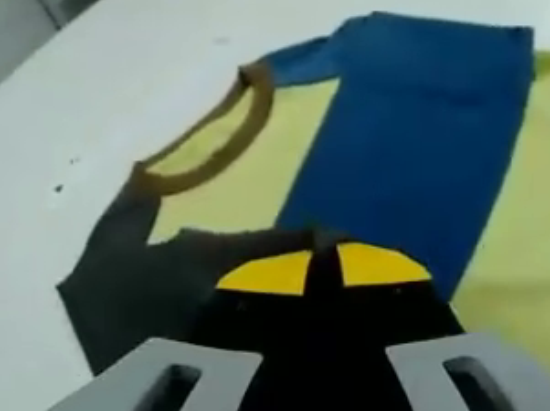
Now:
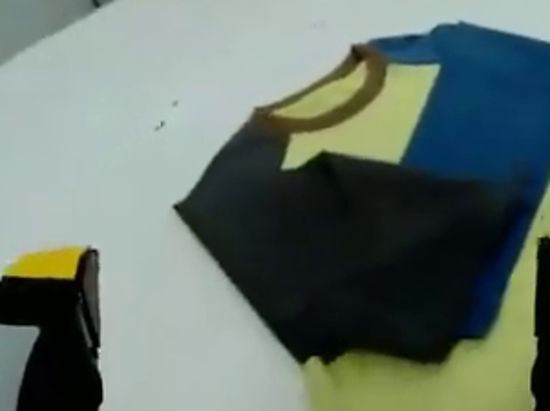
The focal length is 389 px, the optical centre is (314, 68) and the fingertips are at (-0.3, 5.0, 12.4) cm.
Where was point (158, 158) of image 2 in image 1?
[54, 228]
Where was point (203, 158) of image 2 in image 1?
[88, 227]
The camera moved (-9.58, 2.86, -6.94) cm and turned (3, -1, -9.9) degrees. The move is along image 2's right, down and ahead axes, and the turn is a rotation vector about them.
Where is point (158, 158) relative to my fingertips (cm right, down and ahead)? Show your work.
Same point in image 1: (54, 228)
Lens distortion: too large to triangulate
Depth ~ 32.1 cm
Right of the camera ~ -14.0 cm
Down from the camera ~ 8.0 cm
Offset = (right, down, depth) - fingertips = (-14.0, 8.0, 32.1) - (-0.3, 5.0, 12.4) = (-13.7, 3.0, 19.7) cm
Would the fingertips close on that exact spot? no
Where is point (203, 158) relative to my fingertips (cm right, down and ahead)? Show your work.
Same point in image 1: (88, 227)
Lens distortion: too large to triangulate
Depth ~ 31.1 cm
Right of the camera ~ -9.3 cm
Down from the camera ~ 7.5 cm
Offset = (right, down, depth) - fingertips = (-9.3, 7.5, 31.1) - (-0.3, 5.0, 12.4) = (-9.0, 2.5, 18.7) cm
Would the fingertips close on that exact spot? no
